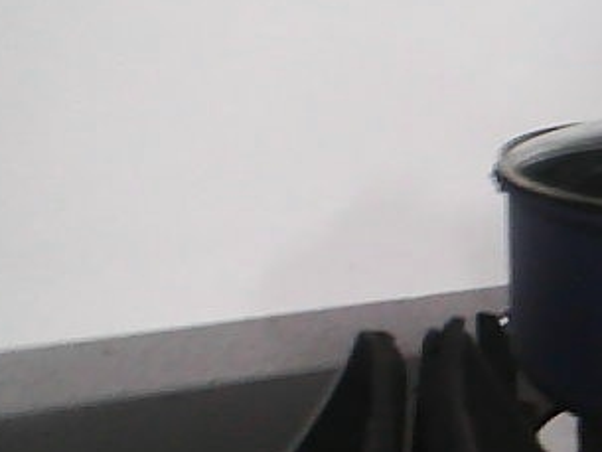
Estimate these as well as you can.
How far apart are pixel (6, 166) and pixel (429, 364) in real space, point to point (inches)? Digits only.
20
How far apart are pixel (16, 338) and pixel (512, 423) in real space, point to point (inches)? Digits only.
22
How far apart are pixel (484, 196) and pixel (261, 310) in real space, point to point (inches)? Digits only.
6
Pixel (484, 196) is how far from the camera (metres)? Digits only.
0.64
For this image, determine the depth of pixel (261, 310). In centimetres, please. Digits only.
63
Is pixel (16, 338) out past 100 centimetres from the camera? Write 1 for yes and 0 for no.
0
